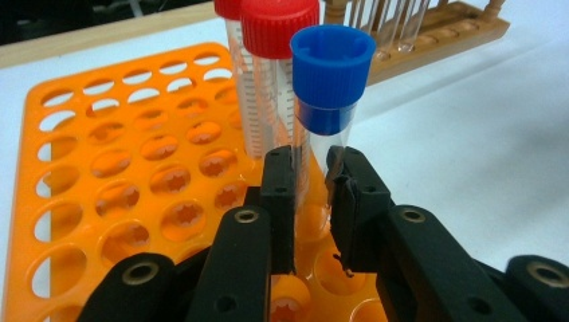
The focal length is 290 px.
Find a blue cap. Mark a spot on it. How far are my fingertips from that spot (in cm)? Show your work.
Where the fingertips would meet: at (309, 180), depth ≈ 11.4 cm
Blue cap: at (333, 47), depth ≈ 5.5 cm
Forward = object depth − fingertip depth = 5.5 − 11.4 = -5.9 cm
Right of the fingertips ≈ 0.0 cm
Down from the fingertips ≈ -2.9 cm
Total distance = √(forward² + right² + down²) = √((-5.9)² + 0.0² + (-2.9)²) = 6.6 cm
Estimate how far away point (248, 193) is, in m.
0.089
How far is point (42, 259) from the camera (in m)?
0.106
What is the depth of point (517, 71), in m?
0.269
